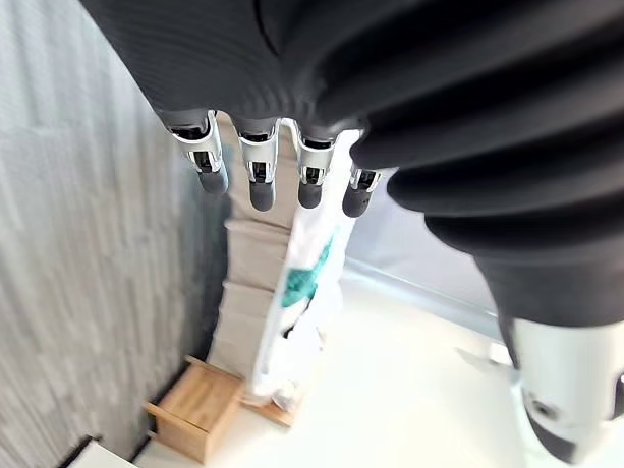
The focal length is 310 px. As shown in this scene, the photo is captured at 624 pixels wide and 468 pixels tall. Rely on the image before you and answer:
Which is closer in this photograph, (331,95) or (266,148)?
(331,95)

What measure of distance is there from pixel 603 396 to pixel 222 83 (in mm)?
162

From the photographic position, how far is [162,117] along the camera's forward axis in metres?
0.094

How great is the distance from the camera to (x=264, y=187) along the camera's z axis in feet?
0.572

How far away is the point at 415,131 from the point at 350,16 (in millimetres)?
24

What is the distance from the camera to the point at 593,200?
0.213 feet

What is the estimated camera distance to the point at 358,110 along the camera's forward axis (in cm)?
6.4

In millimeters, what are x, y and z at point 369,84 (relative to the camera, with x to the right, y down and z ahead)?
(11, -28, 58)

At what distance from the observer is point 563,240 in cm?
6.9

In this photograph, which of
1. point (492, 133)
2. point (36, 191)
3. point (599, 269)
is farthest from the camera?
point (36, 191)

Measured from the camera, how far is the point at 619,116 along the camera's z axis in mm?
52

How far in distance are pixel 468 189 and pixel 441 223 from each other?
2.3cm

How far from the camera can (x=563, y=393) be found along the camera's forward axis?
114 millimetres

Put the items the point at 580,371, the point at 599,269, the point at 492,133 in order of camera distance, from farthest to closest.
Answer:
the point at 580,371 > the point at 599,269 > the point at 492,133

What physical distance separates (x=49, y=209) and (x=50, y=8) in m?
0.464

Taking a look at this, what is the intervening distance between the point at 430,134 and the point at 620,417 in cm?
14.5

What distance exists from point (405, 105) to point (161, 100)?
0.202 feet

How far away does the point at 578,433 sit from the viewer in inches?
4.76

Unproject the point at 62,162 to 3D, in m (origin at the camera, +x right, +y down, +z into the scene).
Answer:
(-0.642, -0.184, 0.817)

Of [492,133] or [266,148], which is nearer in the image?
[492,133]

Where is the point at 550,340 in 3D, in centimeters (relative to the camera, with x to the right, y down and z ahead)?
(8.2, 3.7, 10.4)

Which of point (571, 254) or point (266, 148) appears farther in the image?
point (266, 148)

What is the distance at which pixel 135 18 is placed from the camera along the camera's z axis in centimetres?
6.2
